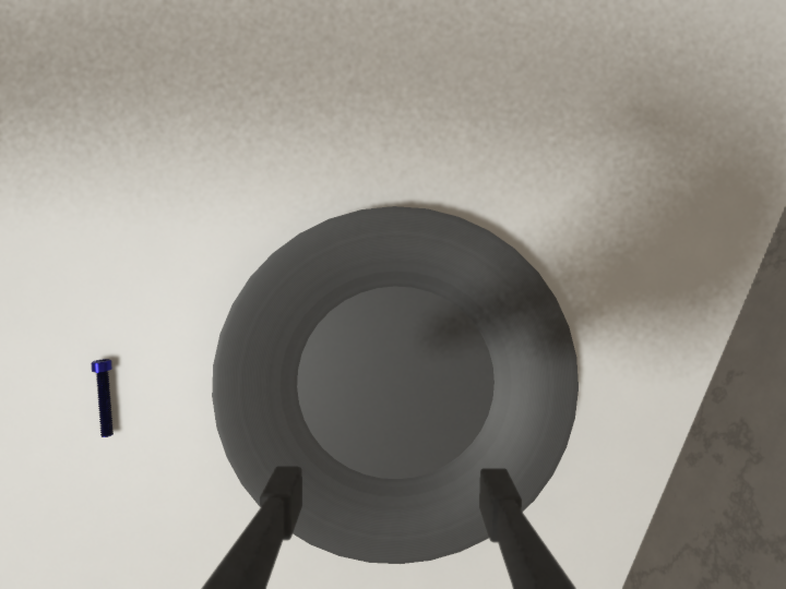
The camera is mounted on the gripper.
in-plane offset from the gripper's centerline to the spot at pixel 583,288 ... 4 in to the right, 2 in up
Euclidean distance to the bolt at 104,395 from fingertips ... 7 in
the plate at 395,380 approach depth from the gripper tips ... 4 in
